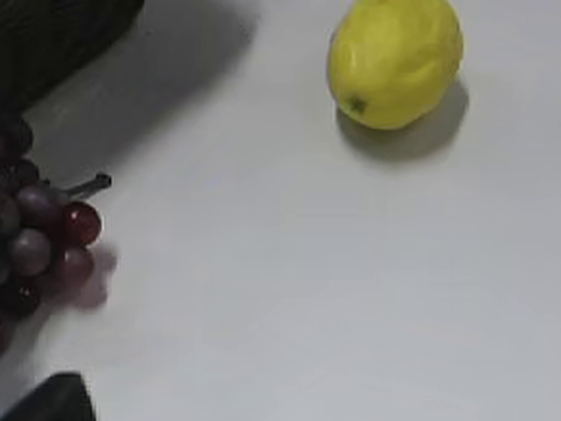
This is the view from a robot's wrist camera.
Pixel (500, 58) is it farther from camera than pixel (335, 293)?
yes
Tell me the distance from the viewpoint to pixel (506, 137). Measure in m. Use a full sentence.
In camera coordinates, pixel (506, 137) has a depth of 0.462 m.
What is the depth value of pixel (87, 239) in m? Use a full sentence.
From the lens, pixel (87, 239) is about 0.387 m away.
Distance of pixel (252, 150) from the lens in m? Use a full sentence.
Measured from the camera, pixel (252, 150) is 0.453 m away.
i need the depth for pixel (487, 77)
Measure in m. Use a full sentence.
Looking through the camera, pixel (487, 77) is about 0.488 m away.
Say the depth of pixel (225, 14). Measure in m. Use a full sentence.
From where the picture was taken, pixel (225, 14) is about 0.515 m away.
